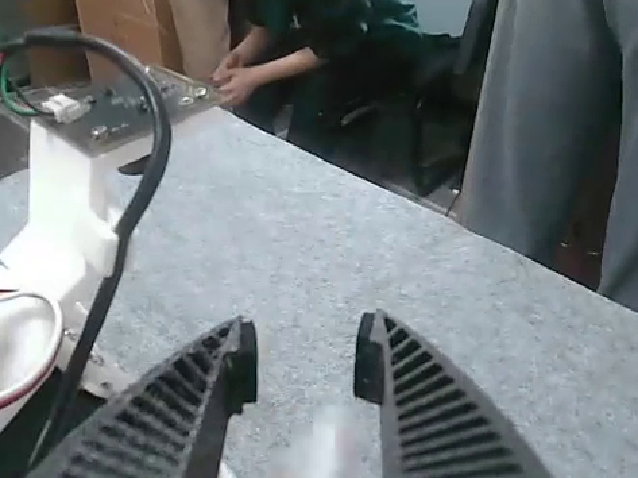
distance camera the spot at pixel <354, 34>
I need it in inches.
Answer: 53.9 in
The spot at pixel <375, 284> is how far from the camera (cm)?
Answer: 50.4 cm
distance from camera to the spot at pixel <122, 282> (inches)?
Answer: 19.7 in
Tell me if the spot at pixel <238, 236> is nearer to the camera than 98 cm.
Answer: yes
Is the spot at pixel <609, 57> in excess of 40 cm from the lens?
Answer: yes
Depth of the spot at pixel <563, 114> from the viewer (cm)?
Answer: 75.8 cm
